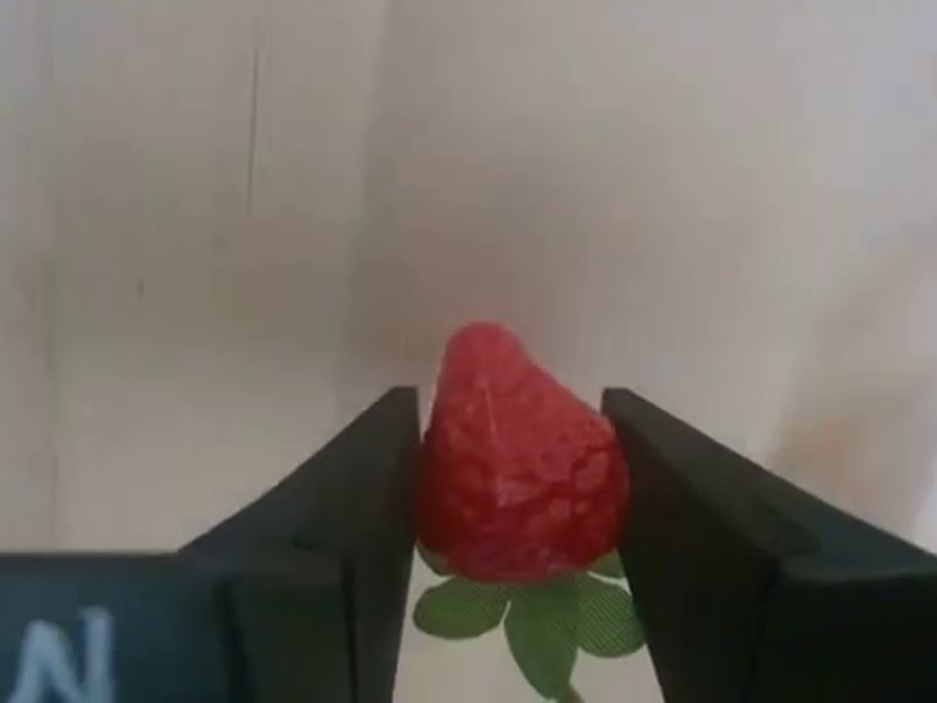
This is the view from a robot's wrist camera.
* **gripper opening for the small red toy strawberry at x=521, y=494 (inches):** 1.1
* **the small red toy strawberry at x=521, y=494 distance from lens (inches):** 3.3
